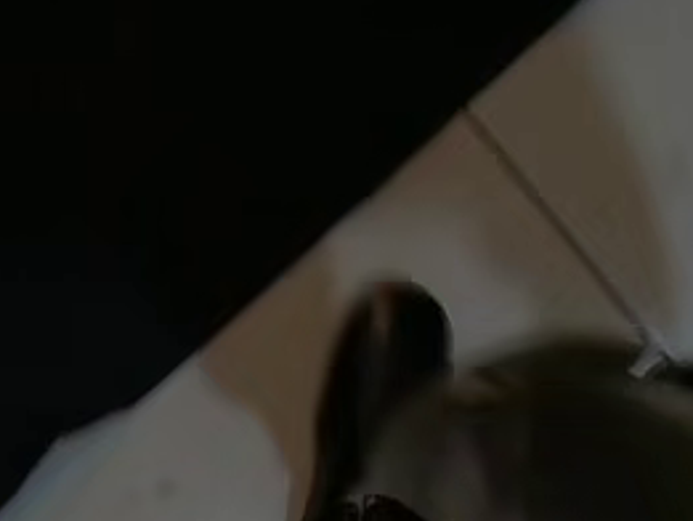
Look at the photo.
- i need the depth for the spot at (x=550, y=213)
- approximately 65.6cm
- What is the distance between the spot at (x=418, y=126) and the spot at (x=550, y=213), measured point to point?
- approximately 10.2cm
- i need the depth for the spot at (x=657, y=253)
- approximately 63.5cm
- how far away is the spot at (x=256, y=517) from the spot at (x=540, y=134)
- approximately 28.5cm
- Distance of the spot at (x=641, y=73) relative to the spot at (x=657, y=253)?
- approximately 10.1cm
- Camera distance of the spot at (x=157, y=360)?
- approximately 59.6cm
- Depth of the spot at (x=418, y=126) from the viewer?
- approximately 61.4cm
